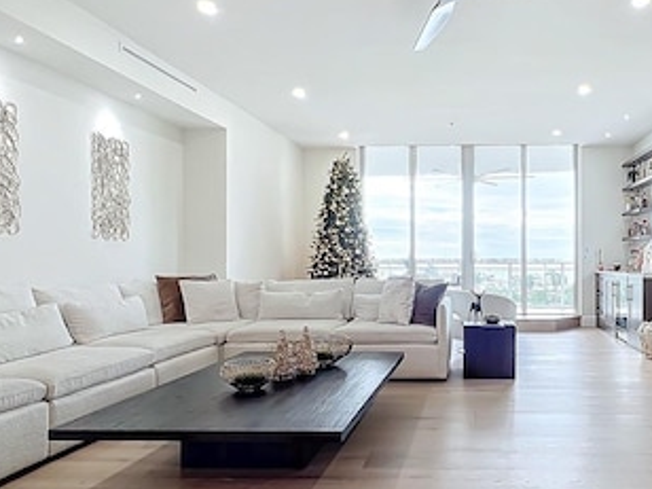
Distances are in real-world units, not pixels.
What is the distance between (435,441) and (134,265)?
4.00m

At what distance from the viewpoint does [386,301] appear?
533 cm

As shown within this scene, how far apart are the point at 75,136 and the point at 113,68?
29.1 inches

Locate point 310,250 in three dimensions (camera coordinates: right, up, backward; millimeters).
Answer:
(-156, -106, -9451)

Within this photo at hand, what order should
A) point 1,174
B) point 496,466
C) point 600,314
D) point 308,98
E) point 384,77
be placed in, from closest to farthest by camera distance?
point 496,466 < point 1,174 < point 384,77 < point 308,98 < point 600,314

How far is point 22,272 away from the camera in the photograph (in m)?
4.95

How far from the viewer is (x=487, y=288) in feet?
29.5

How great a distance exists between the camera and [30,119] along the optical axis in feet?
16.6

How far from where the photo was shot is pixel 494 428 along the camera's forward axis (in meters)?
3.41

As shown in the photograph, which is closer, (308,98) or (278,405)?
(278,405)

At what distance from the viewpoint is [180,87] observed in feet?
20.1

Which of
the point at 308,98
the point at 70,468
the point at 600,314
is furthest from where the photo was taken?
the point at 600,314

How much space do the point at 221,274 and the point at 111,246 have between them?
4.51 ft

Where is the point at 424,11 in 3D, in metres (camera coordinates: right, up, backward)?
(0.70, 1.61, -4.08)

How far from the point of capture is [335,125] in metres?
8.03

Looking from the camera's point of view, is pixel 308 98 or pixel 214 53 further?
pixel 308 98

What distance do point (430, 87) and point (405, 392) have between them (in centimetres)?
311

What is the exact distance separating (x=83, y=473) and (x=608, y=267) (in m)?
7.44

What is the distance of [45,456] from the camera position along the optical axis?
3.40 meters

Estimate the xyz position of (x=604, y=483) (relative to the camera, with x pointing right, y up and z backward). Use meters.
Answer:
(1.27, -1.10, -2.47)

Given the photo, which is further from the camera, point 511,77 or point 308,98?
point 308,98

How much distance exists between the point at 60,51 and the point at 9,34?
35 centimetres

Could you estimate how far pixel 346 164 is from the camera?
8808 millimetres
